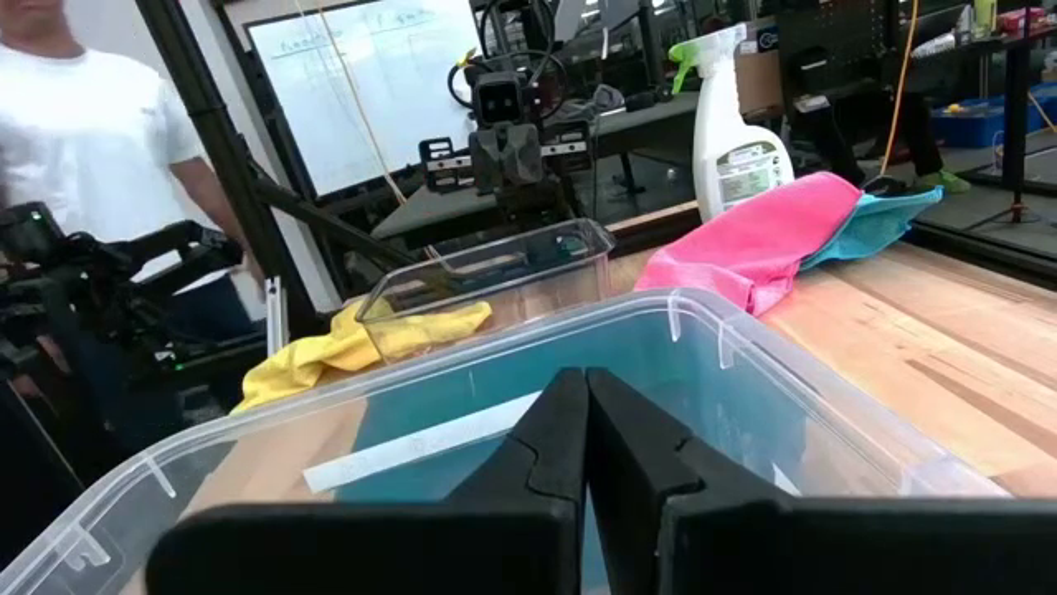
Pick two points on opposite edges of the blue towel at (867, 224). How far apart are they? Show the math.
Real size ≈ 4.8 cm
Edges: (854, 210), (887, 245)
Apparent size = √((887 - 854)² + (245 - 210)²) = 48 px
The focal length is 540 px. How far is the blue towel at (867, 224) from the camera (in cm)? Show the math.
Distance = focal length · real size / apparent size = 540 · 4.8 / 48 = 54.0 cm
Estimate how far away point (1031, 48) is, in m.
2.513
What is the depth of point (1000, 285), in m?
0.438
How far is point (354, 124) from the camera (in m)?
3.110
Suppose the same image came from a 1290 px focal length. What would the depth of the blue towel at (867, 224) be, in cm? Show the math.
Distance = focal length · real size / apparent size = 1290 · 4.8 / 48 = 129.0 cm
